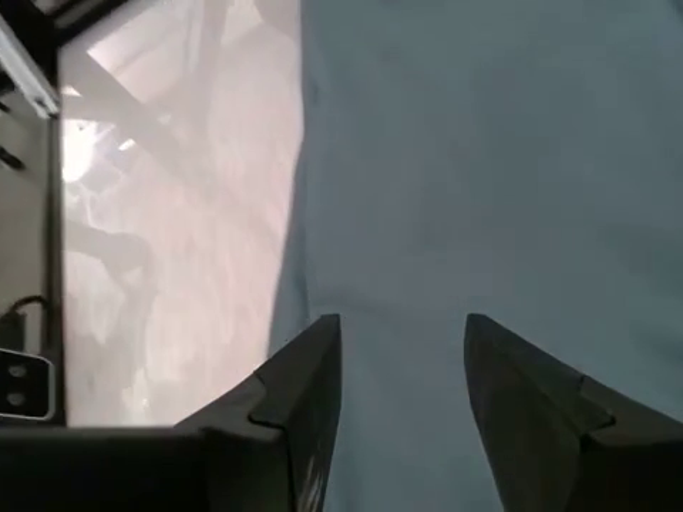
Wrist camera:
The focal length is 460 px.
[request] Tell me the distance from the viewpoint to the point at 572,152. Give it in millimetres. A rough figure will do. Just the number.
[reply] 228
[request] what is distance between the point at 258,390 and the point at 157,32
Give it in millimetres. A rough figure will do. Just the number.
[reply] 511
[request] Checking: how far is the point at 57,255 from the point at 572,152 in millimetres? A rough figure will do. Just the number.
[reply] 377
[request] From this vantage point, how far off is the point at 258,390 in millimetres? A rough figure will do. Just the number.
[reply] 68
[request] Tell me how far into the scene the point at 239,54 sits, measured from the camera. Give it in millimetres. A rough figure will do. Just the number.
[reply] 400
